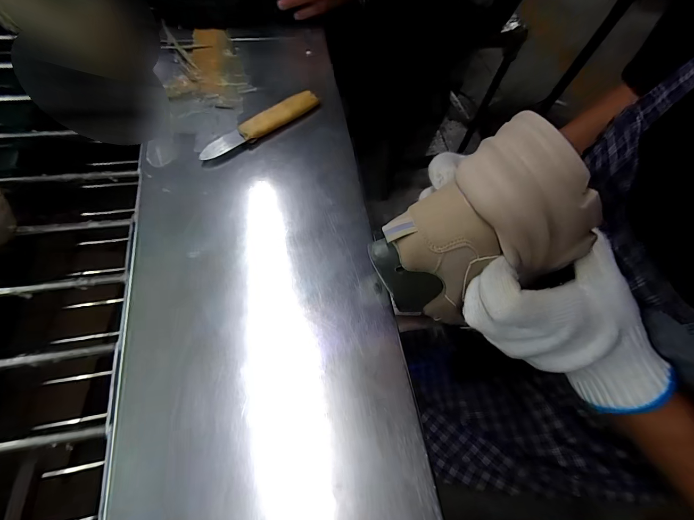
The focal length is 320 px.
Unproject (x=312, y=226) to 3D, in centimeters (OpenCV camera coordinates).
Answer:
(-3.6, -3.4, 33.6)

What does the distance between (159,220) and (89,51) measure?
0.370 metres

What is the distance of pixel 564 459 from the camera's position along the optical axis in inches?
13.53

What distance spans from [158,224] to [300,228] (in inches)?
5.52

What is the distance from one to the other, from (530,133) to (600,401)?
21.6cm

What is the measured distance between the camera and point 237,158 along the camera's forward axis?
14.35 inches

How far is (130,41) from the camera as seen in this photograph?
48.0 centimetres

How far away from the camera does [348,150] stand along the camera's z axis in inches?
15.61

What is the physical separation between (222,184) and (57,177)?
0.206 meters

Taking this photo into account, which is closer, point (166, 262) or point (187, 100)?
point (166, 262)

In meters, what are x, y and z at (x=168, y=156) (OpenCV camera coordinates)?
(-0.198, -0.115, 0.362)

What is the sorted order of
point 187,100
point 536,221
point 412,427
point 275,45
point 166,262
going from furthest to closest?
point 275,45 → point 187,100 → point 166,262 → point 412,427 → point 536,221

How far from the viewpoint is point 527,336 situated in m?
0.233

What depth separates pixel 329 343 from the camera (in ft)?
0.943

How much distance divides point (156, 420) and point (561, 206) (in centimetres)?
33.1

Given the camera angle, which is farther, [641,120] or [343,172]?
[343,172]

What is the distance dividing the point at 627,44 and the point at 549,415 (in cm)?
185.7

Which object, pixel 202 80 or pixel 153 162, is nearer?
pixel 153 162

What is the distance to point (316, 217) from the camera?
0.342m

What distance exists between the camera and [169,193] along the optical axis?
0.342 m

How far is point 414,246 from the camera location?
0.808 feet

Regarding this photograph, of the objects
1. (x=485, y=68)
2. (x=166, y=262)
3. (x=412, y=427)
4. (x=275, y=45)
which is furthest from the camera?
(x=485, y=68)

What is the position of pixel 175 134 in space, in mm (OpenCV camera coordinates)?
(-198, -145, 375)
